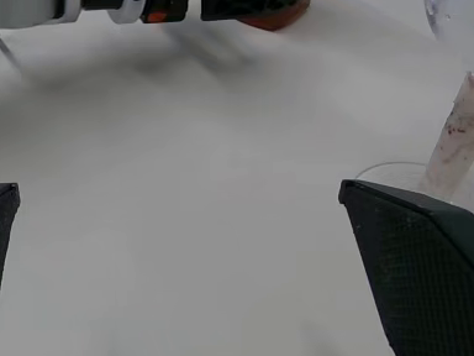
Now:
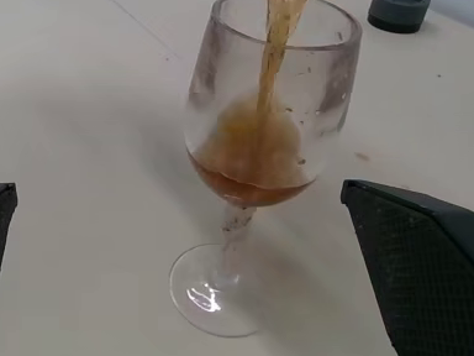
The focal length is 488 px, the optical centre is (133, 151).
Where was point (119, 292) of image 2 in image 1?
[275, 234]
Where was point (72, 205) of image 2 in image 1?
[191, 132]
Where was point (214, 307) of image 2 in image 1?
hidden
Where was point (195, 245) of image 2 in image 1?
[363, 171]
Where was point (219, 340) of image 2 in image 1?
hidden
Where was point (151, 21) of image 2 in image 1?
out of view
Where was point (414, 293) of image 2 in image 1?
on the gripper
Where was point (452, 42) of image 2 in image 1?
out of view
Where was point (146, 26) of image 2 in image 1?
out of view
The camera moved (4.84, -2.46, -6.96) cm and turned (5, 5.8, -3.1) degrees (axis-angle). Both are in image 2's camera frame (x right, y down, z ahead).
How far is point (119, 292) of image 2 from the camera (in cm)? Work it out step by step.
Same point in image 1: (275, 234)
Lens distortion: small
Without the rotation = (275, 234) rotated by (-5, -5.8, 3.1) degrees = (219, 282)
Shift in x = 219 - 119 = 100 px
Pixels from centre = 219 - 133 = 86 px
Depth = (focal length · move right - pixels from centre · move ahead) / shift = (488 · 4.84 - 86 · (-6.96)) / 100 = (2361.92 - (-598.56)) / 100 = 2960.48 / 100 = 29.6 cm
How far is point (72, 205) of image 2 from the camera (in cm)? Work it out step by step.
Same point in image 1: (191, 132)
Lens distortion: small
Without the rotation = (191, 132) rotated by (-5, -5.8, 3.1) degrees = (141, 176)
Shift in x = 141 - 72 = 69 px
Pixels from centre = 141 - 133 = 8 px
Depth = (focal length · move right - pixels from centre · move ahead) / shift = (488 · 4.84 - 8 · (-6.96)) / 69 = (2361.92 - (-55.68)) / 69 = 2417.6 / 69 = 35.0 cm
